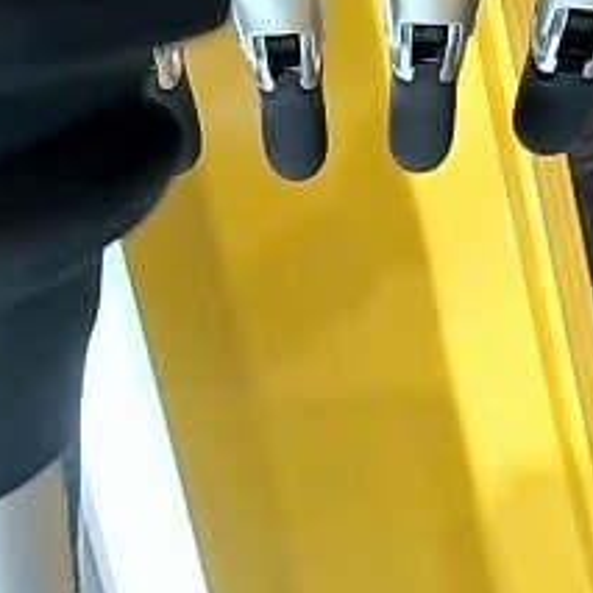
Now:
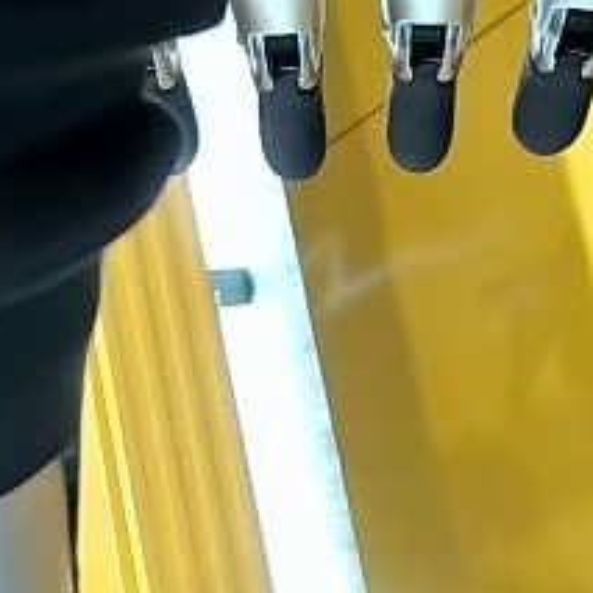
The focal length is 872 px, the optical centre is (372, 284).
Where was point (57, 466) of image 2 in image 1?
on the gripper
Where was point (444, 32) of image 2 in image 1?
on the gripper
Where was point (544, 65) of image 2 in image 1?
on the gripper
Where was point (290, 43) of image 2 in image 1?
on the gripper
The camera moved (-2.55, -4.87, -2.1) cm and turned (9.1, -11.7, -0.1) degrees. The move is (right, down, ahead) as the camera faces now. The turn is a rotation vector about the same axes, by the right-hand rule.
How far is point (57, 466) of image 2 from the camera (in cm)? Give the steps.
In image 1: it moves with the camera, so can't triangulate
Depth ≈ 7.3 cm
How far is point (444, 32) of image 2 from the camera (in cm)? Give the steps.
In image 1: it moves with the camera, so can't triangulate
Depth ≈ 15.9 cm
